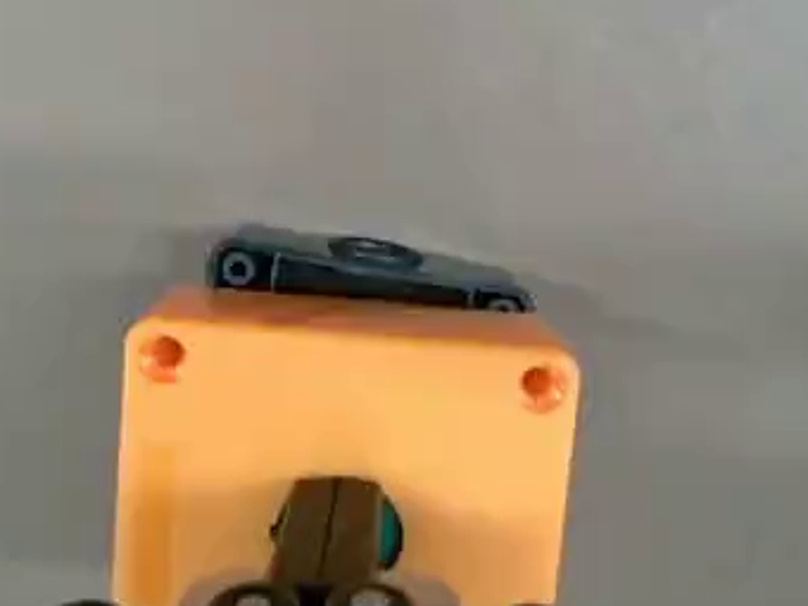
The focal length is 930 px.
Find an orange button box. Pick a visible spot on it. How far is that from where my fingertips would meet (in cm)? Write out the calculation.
Where the fingertips would meet: pixel (340, 531), depth ≈ 15.6 cm
Orange button box: pixel (345, 424), depth ≈ 15.4 cm
Forward = object depth - fingertip depth = 15.4 - 15.6 = -0.2 cm
Right of the fingertips ≈ 0.1 cm
Down from the fingertips ≈ -1.9 cm
Distance = √(forward² + right² + down²) = √((-0.2)² + 0.1² + (-1.9)²) = 1.9 cm
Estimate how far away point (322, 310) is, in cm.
17.0
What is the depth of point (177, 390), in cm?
15.4
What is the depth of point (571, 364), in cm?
15.5
